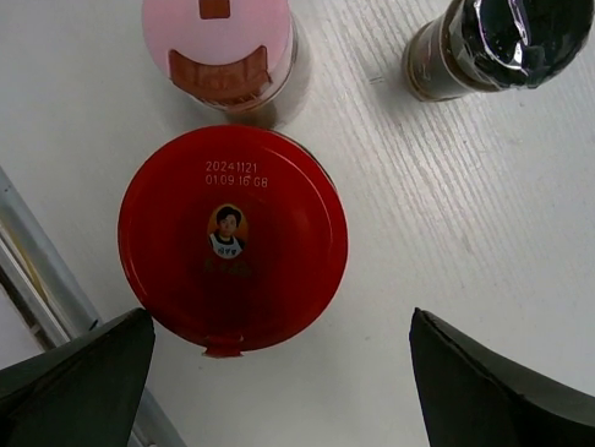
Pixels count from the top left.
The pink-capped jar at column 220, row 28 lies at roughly 0.148 metres from the camera.
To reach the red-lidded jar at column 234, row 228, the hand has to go left.
